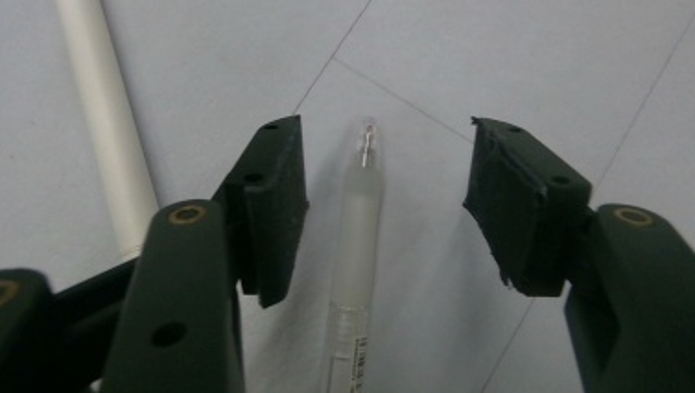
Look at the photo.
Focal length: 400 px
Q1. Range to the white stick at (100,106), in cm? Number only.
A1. 12.2

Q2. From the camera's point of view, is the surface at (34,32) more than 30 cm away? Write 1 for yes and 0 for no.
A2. 0

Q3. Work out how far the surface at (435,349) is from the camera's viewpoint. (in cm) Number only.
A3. 11.8

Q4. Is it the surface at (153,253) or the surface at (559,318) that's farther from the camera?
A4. surface at (559,318)

